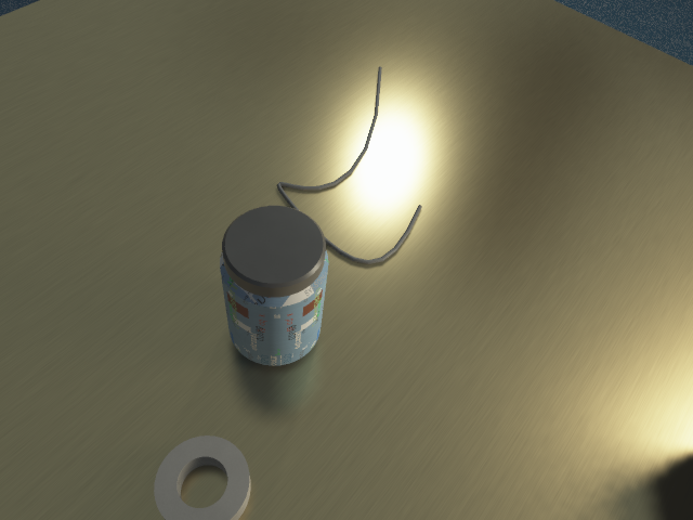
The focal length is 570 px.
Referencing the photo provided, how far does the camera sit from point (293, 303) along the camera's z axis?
36.7cm

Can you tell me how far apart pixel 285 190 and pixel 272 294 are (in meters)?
0.209

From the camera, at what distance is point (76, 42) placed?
2.117 ft

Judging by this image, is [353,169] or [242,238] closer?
[242,238]

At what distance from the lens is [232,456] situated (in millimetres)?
379

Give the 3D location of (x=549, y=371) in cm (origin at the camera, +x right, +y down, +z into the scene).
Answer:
(16.3, 8.9, 46.1)

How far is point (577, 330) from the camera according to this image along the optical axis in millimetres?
486

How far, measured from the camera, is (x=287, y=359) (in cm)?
42.9

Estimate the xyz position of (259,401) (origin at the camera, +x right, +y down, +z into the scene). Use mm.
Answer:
(-64, 104, 423)

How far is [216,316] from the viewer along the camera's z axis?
1.510 feet

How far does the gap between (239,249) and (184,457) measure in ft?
0.467

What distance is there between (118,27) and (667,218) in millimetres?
639

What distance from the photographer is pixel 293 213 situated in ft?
1.262

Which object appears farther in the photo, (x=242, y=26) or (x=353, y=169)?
(x=242, y=26)

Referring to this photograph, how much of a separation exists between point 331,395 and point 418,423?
0.221ft

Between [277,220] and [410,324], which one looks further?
[410,324]

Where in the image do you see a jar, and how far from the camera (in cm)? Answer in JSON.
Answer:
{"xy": [274, 283], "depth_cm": 35.1}

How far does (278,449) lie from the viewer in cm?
40.4
